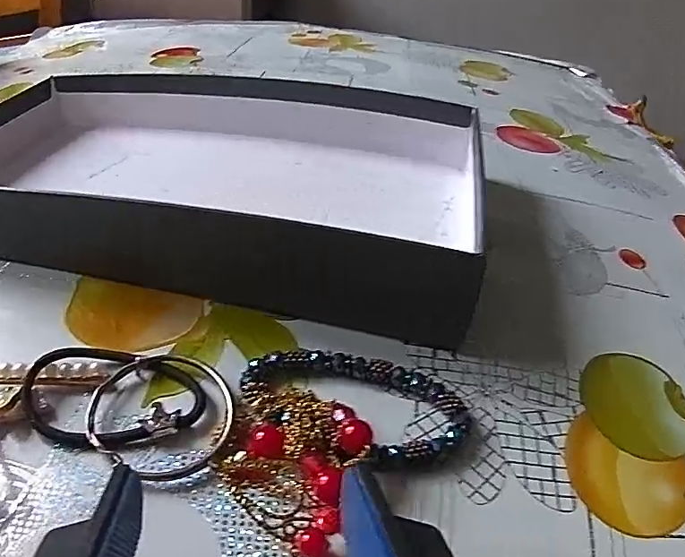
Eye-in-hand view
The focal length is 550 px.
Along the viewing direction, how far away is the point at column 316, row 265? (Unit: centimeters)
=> Roughly 18.9 cm
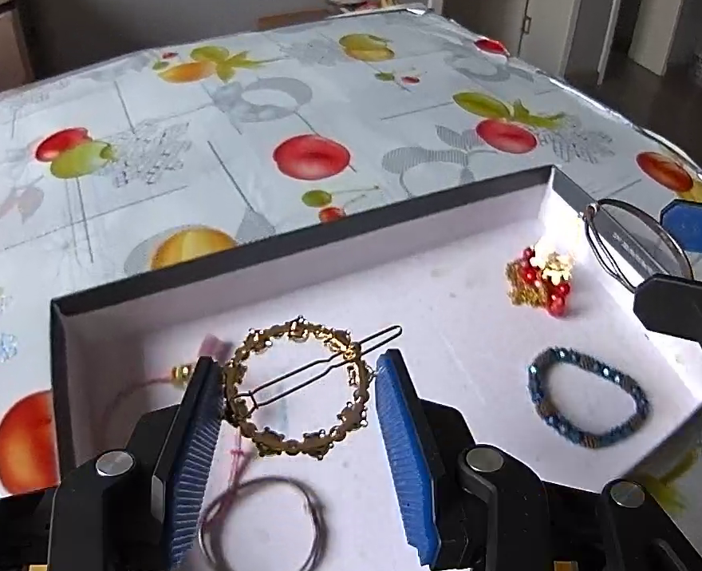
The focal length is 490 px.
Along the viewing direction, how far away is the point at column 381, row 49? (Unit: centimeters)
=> Roughly 50.1 cm
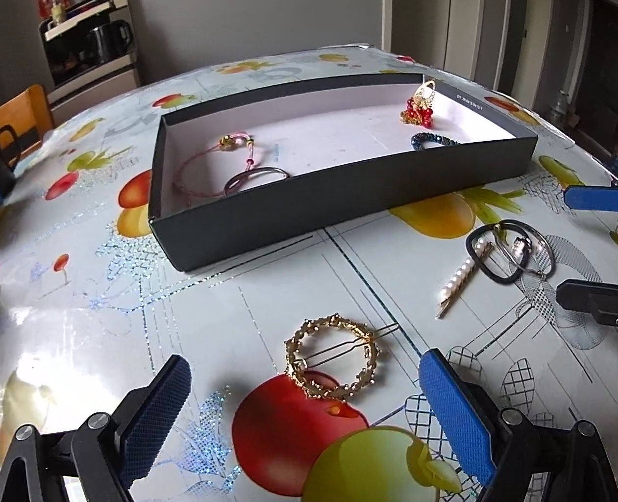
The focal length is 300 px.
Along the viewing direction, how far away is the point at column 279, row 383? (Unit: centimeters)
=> Roughly 11.7 cm
